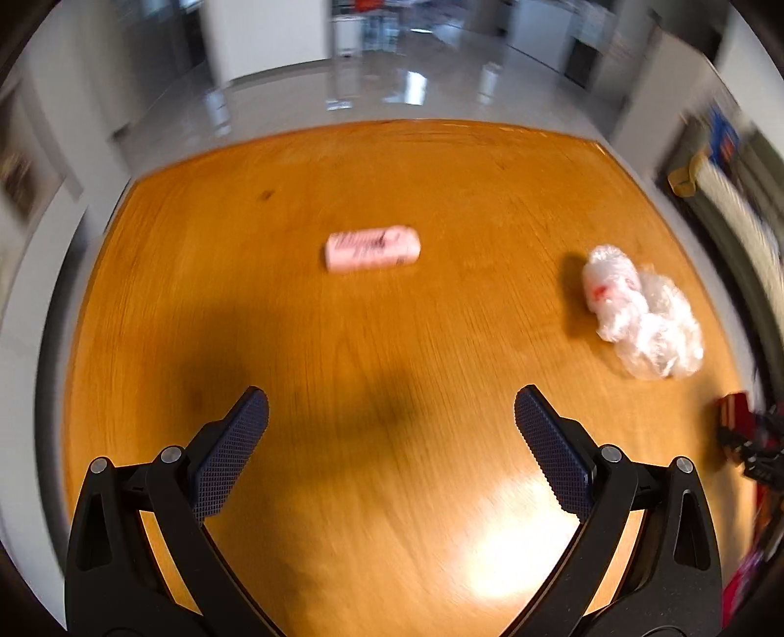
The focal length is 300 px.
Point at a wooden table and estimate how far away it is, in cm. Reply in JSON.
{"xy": [294, 343], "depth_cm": 18.5}
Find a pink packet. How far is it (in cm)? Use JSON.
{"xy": [372, 247], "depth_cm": 20.6}
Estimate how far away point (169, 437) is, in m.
0.147
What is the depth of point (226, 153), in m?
0.285
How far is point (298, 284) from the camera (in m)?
0.205
